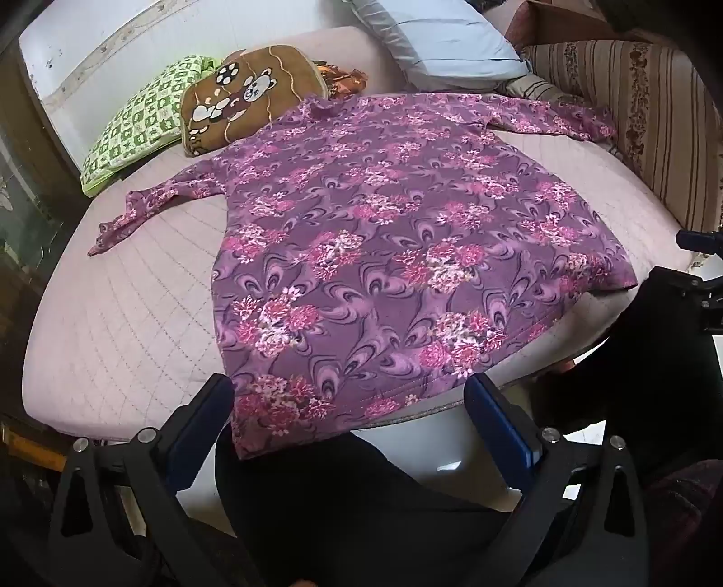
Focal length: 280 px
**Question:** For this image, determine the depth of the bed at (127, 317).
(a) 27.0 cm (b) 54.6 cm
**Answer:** (a)

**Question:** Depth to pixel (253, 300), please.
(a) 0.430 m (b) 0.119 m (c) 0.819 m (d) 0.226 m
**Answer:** (d)

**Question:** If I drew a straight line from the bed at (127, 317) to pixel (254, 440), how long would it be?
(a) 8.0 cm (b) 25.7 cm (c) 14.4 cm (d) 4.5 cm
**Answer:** (b)

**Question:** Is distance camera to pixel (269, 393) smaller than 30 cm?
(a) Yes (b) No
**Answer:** (a)

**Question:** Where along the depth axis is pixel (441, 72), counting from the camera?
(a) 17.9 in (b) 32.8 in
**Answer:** (a)

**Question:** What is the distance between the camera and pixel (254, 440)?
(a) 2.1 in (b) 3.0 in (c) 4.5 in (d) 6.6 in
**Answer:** (d)

